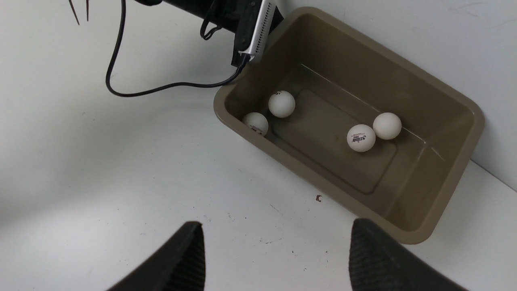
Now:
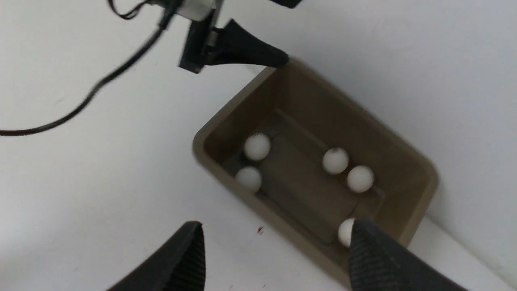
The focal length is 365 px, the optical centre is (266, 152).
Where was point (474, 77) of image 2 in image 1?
out of view
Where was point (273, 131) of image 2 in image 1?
[297, 86]
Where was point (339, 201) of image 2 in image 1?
[375, 152]
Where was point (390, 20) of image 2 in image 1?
out of view
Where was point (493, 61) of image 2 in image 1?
out of view
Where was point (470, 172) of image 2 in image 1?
out of view
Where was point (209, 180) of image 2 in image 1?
[237, 142]
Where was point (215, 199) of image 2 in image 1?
[246, 161]
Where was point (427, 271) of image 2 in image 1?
on the gripper
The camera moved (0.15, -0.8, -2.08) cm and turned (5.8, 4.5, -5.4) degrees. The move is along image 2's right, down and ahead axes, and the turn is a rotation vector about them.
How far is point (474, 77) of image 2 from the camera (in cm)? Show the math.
In image 1: out of view, so can't triangulate
Depth by eye ≈ 43.7 cm
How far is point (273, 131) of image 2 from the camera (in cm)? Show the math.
In image 1: (297, 86)
Lens distortion: small
Corrected for the turn = (297, 86) rotated by (-5.8, -4.5, 5.4) degrees = (272, 126)
Parallax in y = 126 − 131 = -5 px, too small to triangulate
Depth by eye ≈ 60.4 cm
